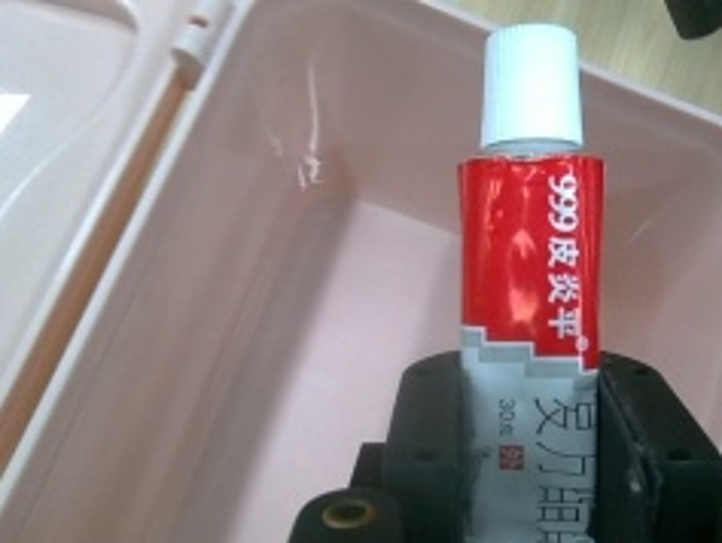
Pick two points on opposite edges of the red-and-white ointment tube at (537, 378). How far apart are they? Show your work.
Actual size ≈ 1.9 cm
Opposite edges: (464, 378), (595, 378)
Apparent size = 595 - 464 = 131 px
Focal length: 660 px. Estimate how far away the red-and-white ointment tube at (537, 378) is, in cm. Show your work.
Distance = focal length · actual size / apparent size = 660 · 1.9 / 131 = 9.6 cm
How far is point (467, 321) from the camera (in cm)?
10.0
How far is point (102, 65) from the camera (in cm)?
28.1
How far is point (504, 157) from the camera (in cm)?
9.7
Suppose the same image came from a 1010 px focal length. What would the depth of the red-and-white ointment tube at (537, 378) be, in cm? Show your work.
Distance = focal length · actual size / apparent size = 1010 · 1.9 / 131 = 14.6 cm
